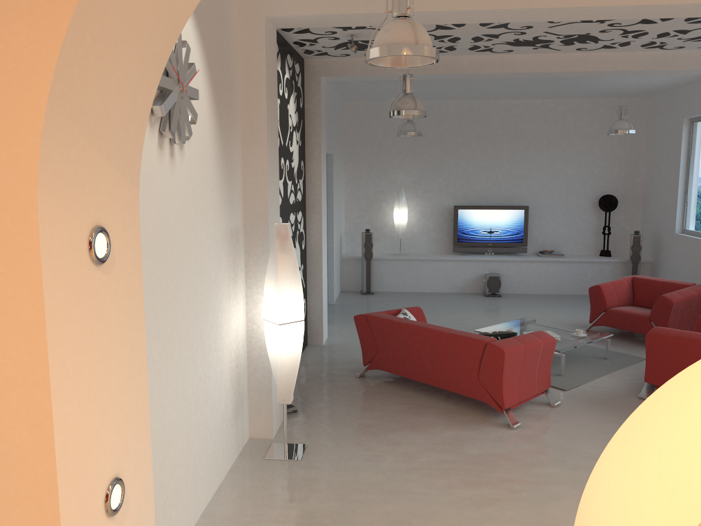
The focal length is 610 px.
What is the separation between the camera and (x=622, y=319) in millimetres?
7837

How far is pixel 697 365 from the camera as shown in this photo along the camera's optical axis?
5.60ft

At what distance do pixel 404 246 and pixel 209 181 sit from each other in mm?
8069

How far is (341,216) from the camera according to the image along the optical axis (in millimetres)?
11341

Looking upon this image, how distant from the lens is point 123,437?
175cm

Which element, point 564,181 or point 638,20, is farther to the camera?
point 564,181

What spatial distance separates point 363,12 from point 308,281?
3.87 m

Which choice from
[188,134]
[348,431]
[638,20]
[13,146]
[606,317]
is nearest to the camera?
[13,146]

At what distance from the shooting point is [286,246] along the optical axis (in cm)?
447

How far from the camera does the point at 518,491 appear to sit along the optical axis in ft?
13.6

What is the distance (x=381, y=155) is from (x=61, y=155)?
10.4 meters

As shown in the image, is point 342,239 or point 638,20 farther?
point 342,239

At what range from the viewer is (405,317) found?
6282 millimetres

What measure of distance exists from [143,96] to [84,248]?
18.6 inches

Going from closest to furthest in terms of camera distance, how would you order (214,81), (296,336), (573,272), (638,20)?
(214,81)
(296,336)
(638,20)
(573,272)

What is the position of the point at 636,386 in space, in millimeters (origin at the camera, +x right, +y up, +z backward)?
(2911, -1254, -6228)

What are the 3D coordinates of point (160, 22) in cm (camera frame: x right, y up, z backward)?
(-50, 63, -161)

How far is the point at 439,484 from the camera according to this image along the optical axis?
4.25 meters

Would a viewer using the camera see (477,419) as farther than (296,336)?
Yes

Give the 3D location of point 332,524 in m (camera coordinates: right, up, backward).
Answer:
(-0.11, -1.61, -3.77)

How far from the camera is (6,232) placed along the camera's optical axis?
53.1 inches

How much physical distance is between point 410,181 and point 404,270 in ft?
5.70

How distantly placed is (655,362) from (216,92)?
468cm
